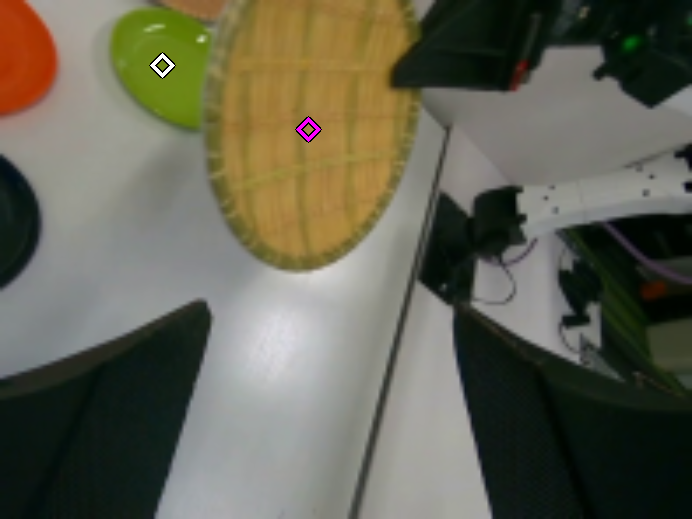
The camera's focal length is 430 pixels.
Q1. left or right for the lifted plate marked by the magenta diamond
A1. It's left for the lifted plate marked by the magenta diamond.

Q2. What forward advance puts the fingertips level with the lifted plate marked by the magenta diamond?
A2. The lifted plate marked by the magenta diamond: 0.124 metres.

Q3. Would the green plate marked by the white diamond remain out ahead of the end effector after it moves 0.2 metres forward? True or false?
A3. True.

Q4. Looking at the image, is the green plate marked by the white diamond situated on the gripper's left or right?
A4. Confirmed: left.

